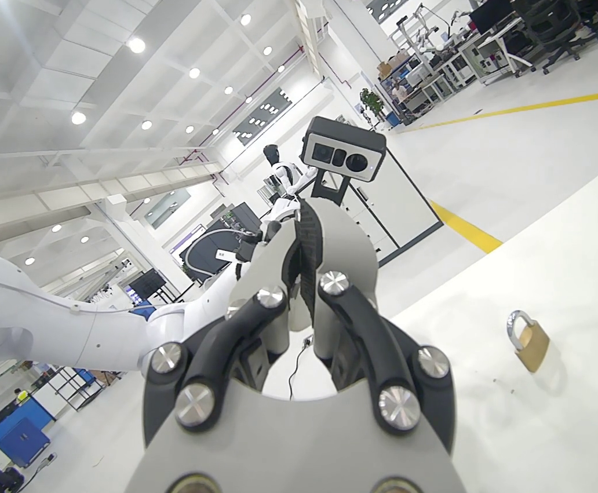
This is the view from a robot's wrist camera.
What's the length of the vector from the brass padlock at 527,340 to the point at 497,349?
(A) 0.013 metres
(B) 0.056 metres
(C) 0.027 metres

(B)

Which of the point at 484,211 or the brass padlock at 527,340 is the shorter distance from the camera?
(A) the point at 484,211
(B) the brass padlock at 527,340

(B)

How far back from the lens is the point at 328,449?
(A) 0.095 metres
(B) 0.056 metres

(B)

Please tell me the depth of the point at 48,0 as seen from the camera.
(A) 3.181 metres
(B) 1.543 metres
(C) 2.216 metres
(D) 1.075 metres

(C)

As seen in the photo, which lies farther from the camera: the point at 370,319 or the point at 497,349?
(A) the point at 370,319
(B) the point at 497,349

(B)

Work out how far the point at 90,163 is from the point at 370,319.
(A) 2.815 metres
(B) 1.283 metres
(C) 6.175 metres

(C)

